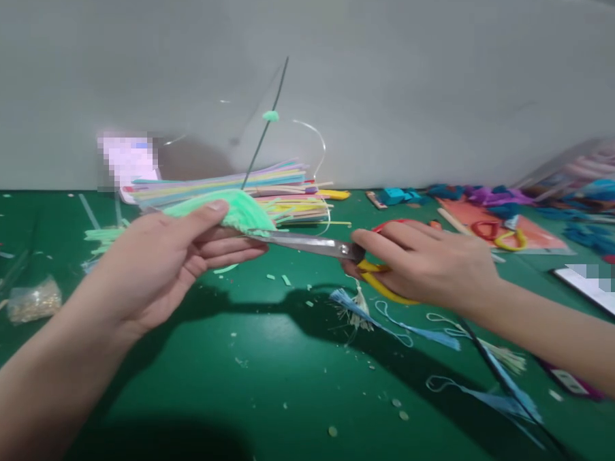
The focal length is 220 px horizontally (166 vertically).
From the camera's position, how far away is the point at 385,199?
0.575 m

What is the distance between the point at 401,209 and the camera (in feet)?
1.902

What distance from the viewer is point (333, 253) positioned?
194 mm

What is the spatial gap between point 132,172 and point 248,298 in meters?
0.343

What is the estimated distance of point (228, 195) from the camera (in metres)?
0.164

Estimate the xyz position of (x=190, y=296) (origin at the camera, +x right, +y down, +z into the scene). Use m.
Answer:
(-0.160, 0.119, 0.273)

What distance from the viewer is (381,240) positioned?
0.625 ft

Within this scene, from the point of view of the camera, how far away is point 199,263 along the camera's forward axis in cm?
15.7

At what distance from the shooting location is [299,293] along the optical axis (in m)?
0.326

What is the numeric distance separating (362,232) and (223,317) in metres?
0.224

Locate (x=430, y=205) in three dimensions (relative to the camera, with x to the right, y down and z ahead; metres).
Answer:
(0.304, -0.085, 0.623)

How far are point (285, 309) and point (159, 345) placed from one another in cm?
15.9

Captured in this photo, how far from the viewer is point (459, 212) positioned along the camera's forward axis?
2.030ft

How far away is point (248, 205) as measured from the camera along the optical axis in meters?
0.170

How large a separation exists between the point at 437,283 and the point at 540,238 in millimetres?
606

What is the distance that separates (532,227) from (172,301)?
2.626 ft

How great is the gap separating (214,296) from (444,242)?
0.892 ft

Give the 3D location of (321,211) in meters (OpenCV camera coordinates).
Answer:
(0.023, -0.046, 0.420)
